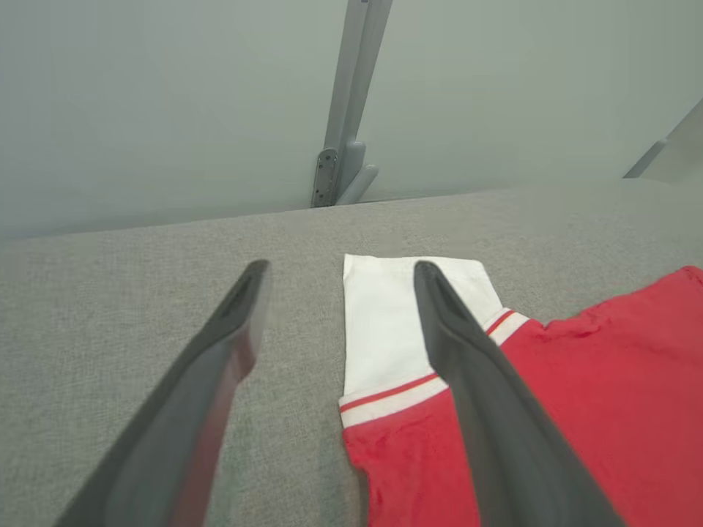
Give the depth of the point at (562, 317) relative to the camera. Use centimeters. Just the number.
31.0
Please report the distance between the lens and the point at (195, 417). Use centimeters. Just the number.
6.3
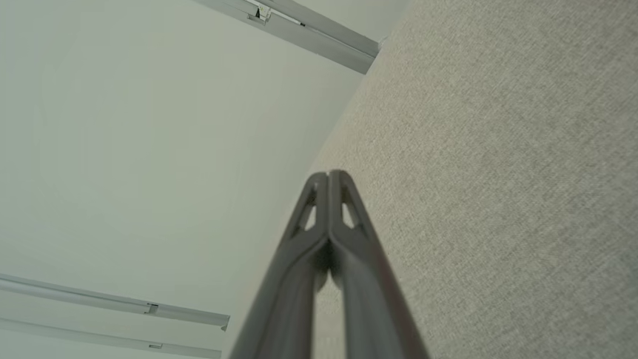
Give the depth of the point at (153, 340) relative to the camera. Use centimeters. Just the number.
115.3
Please report the distance between the lens and the point at (558, 132). Use centimeters. Just the number.
17.0
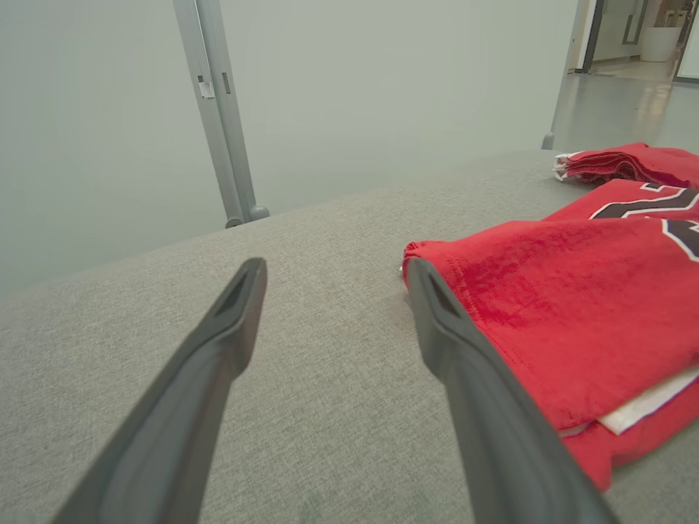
Give the depth of the point at (675, 339) relative to the camera. Use centimeters. Just the number.
20.2
Please report the distance between the lens and the point at (218, 209). Use centimeters. Just the number.
69.2
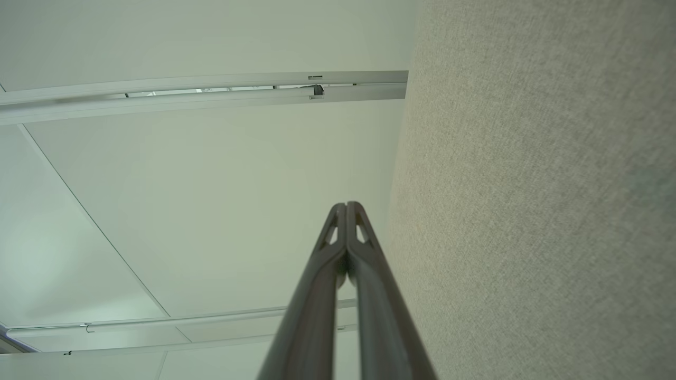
Give the depth of the point at (304, 192) relative to the camera. Use centimeters. Just the number.
86.7
Please report the distance between the lens and the point at (526, 143). Use centimeters. Just the number.
15.1
